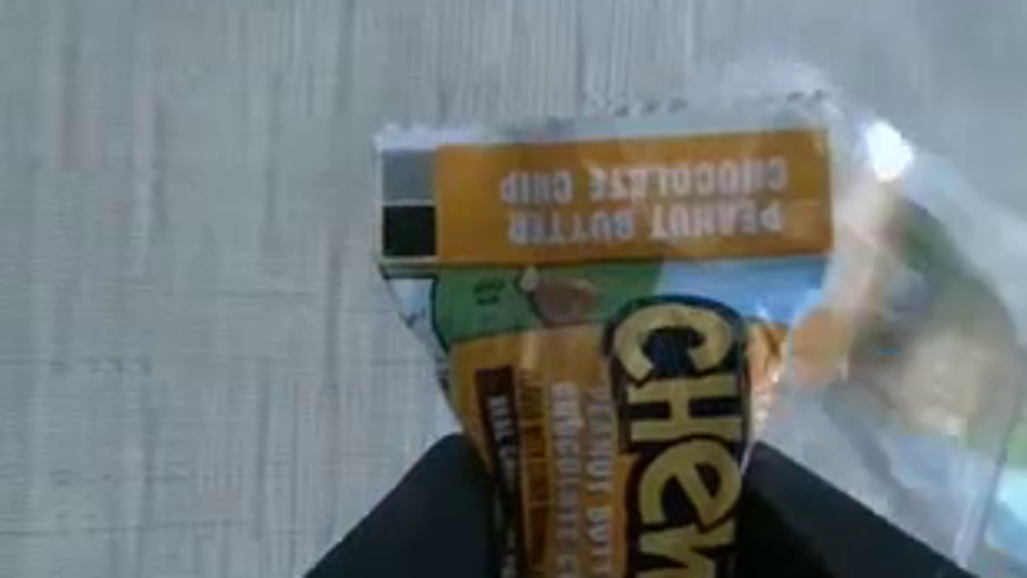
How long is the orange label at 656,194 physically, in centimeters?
3.0

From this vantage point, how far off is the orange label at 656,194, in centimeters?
8.4

